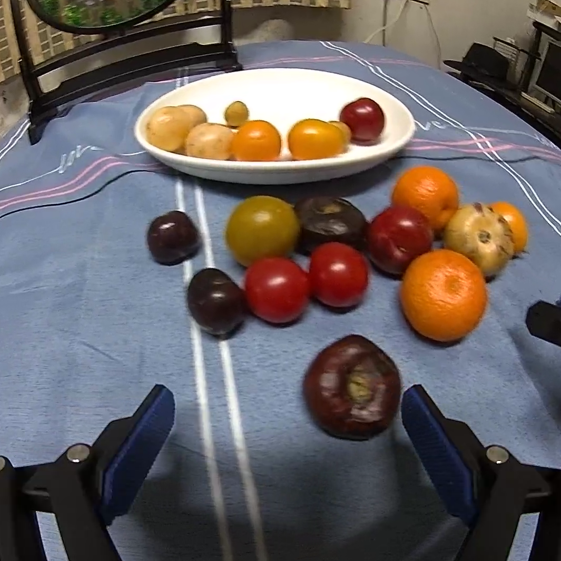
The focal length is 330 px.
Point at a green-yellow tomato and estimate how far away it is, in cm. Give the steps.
Position in the image: (262, 230)
Endpoints: (224, 238), (298, 219)
Size in the image = sqrt((298 - 224)^2 + (238 - 219)^2) = 76 px
Physical size ≈ 3.9 cm
Distance = focal length * physical size / size in the image = 330 * 3.9 / 76 = 16.9 cm
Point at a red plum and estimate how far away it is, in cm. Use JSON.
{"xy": [362, 118], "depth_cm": 23.6}
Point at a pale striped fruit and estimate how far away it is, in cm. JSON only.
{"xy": [479, 238], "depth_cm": 16.1}
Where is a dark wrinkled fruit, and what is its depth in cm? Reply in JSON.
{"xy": [353, 385], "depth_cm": 12.0}
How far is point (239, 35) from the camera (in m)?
0.844
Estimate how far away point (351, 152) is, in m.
0.250
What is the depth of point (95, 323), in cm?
15.6
